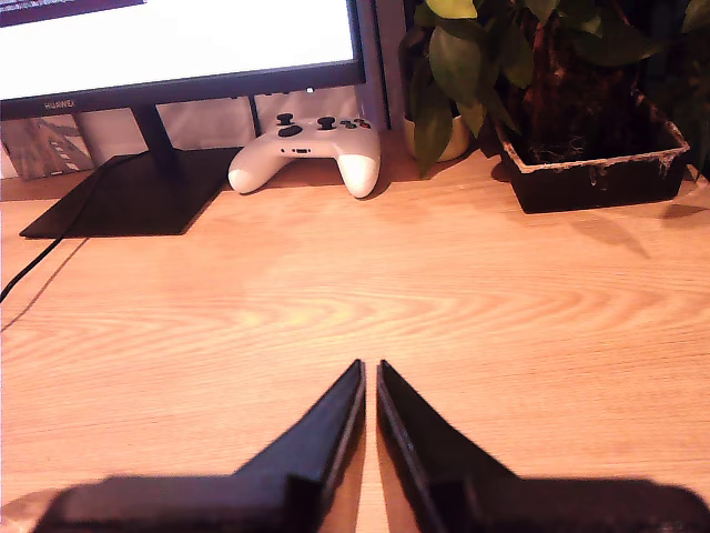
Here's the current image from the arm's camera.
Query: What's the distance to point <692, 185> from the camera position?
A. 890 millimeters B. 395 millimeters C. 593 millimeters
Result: B.
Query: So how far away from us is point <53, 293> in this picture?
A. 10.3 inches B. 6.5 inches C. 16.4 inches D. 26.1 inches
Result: C.
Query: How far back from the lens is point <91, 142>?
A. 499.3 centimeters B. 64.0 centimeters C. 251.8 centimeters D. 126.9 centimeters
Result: B.
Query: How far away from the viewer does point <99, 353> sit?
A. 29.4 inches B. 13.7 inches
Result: B.
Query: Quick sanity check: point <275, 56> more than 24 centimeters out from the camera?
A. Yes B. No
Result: A.
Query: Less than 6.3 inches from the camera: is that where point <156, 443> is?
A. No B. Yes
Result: A.
